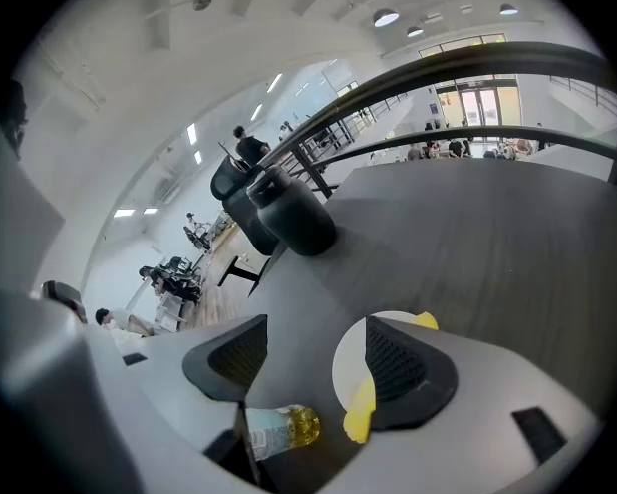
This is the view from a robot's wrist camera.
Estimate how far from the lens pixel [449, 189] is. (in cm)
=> It's 22.4 centimetres away.
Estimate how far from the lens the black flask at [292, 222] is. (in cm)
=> It's 29.6 centimetres away.
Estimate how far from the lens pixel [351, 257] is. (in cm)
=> It's 29.0 centimetres away.
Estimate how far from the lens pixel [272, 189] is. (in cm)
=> It's 26.7 centimetres away.
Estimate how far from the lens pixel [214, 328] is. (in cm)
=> It's 6.2 centimetres away.
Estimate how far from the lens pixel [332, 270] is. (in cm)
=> It's 30.2 centimetres away.
